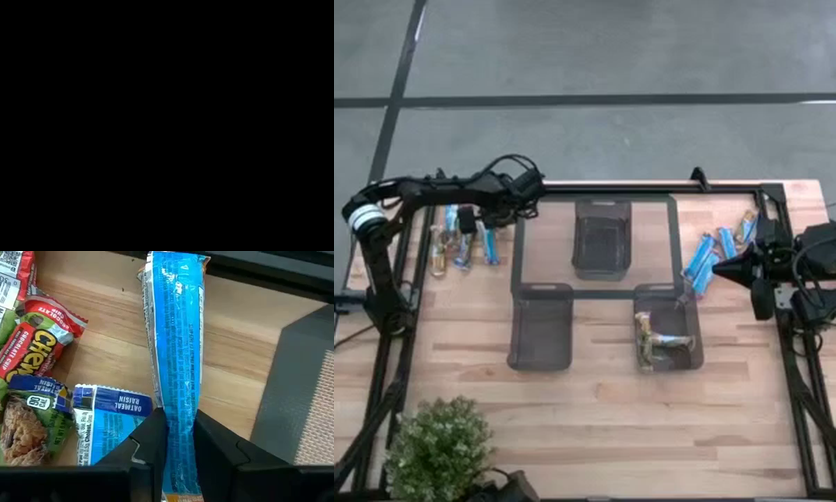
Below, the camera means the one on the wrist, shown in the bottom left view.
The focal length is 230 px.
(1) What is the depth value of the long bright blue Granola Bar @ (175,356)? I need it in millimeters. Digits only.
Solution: 96
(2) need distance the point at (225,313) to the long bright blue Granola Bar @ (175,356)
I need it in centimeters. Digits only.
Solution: 5.4
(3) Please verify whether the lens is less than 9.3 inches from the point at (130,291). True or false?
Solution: true
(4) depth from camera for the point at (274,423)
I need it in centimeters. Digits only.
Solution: 12.4
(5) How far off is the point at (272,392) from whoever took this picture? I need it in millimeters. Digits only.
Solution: 126
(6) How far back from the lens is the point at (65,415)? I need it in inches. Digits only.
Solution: 4.7
